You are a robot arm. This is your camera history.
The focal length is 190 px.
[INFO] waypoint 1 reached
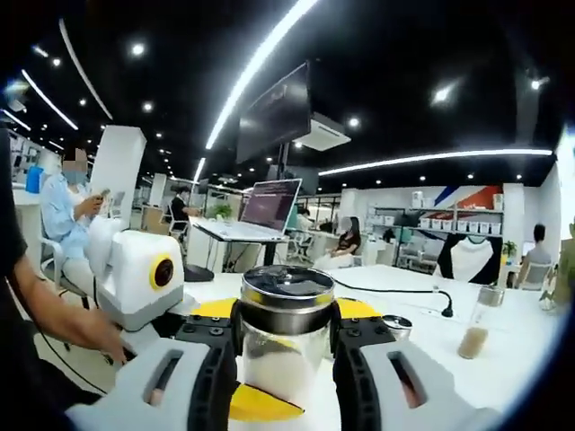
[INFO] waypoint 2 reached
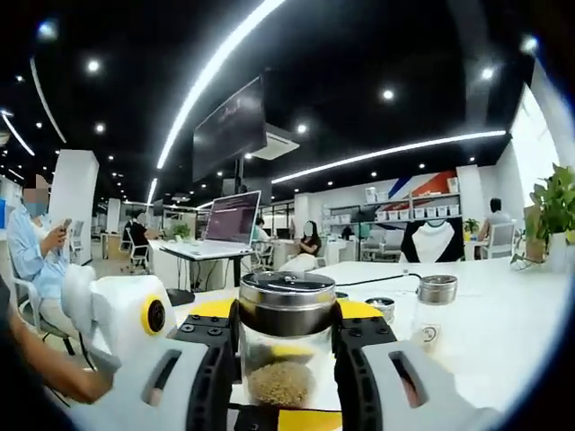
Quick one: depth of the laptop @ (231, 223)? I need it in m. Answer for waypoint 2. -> around 0.80 metres
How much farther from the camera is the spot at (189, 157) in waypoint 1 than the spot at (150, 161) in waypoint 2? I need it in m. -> 1.58 metres
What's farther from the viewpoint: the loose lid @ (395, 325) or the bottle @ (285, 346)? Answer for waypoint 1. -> the loose lid
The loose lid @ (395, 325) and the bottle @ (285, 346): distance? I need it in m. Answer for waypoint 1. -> around 0.15 metres
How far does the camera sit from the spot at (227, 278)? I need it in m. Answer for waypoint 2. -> around 1.92 metres
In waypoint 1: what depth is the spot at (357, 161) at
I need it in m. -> around 4.50 metres
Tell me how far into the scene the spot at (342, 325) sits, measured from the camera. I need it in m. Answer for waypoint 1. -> around 0.07 metres
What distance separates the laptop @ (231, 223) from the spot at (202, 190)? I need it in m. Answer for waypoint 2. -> around 5.08 metres
